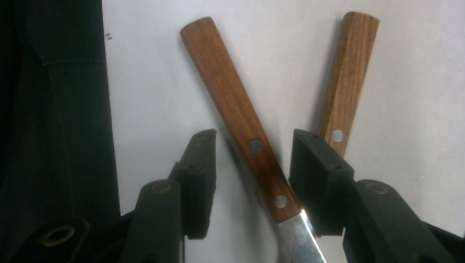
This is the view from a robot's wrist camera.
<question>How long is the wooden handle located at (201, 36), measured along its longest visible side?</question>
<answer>10 cm</answer>
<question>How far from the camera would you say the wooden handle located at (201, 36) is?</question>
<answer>11 cm</answer>
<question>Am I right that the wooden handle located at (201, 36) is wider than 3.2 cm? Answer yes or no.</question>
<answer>no</answer>
